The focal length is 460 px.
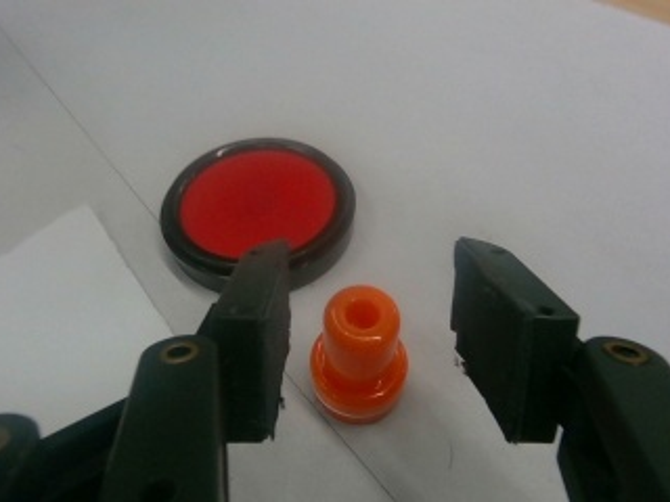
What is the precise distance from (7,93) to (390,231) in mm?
213

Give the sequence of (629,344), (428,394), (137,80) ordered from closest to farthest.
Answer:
(629,344) → (428,394) → (137,80)

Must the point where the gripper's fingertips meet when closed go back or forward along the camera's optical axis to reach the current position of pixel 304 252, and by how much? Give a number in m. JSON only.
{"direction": "forward", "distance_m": 0.033}

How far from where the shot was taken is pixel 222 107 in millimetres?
220

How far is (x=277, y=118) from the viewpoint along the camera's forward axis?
0.214 meters

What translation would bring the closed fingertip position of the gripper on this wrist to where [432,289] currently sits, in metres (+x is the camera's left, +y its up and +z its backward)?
(-0.024, -0.006, -0.039)

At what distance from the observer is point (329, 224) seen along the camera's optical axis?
0.154 m

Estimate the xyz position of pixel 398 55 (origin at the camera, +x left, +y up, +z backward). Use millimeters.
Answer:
(-35, 107, -248)

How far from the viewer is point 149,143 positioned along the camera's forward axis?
8.02 inches

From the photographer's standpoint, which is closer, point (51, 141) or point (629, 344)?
point (629, 344)

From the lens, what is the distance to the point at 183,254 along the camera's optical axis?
5.79 inches

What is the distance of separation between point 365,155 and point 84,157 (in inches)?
4.84

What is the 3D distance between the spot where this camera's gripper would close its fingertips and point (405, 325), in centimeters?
3.8

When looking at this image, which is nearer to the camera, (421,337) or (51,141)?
(421,337)

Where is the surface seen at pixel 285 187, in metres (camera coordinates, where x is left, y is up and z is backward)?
(0.018, 0.023, -0.166)

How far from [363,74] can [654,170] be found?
140mm

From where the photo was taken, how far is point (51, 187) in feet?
0.611

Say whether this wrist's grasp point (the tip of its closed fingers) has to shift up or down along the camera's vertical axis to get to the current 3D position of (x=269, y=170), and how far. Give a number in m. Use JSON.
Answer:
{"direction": "up", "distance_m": 0.037}

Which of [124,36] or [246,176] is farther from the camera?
[124,36]

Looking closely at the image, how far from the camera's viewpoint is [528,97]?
22.2 cm

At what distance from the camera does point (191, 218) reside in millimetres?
157

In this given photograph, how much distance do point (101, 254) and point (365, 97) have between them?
139 millimetres

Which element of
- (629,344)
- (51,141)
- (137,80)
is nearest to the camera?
(629,344)

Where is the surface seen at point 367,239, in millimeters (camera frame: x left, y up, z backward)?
(-12, 4, -166)

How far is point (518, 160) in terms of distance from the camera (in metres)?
0.192

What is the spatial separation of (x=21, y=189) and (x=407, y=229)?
15.8 centimetres

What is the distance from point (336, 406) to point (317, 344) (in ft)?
0.055
